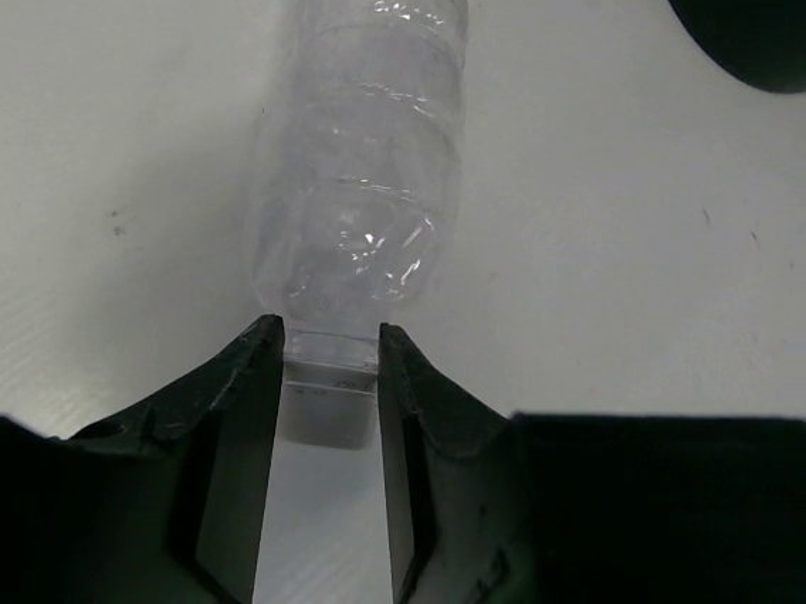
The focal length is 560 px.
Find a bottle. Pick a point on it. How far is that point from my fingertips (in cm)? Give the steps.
Where the fingertips would meet: pixel (329, 331), depth ≈ 14.9 cm
Bottle: pixel (356, 156), depth ≈ 19.2 cm
Forward = object depth - fingertip depth = 19.2 - 14.9 = 4.3 cm
Right of the fingertips ≈ 0.8 cm
Down from the fingertips ≈ -5.5 cm
Total distance = sqrt(forward^2 + right^2 + down^2) = sqrt(4.3^2 + 0.8^2 + (-5.5)^2) = 7.0 cm
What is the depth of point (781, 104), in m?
0.304
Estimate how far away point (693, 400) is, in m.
0.261
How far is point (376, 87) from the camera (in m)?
0.200
